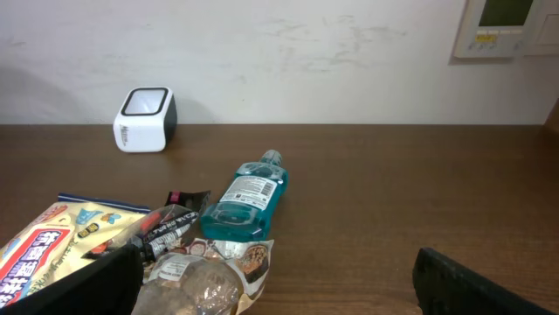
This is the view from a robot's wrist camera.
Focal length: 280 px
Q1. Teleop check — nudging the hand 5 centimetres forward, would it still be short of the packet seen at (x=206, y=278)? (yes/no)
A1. yes

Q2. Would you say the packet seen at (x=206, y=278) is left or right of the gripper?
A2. left

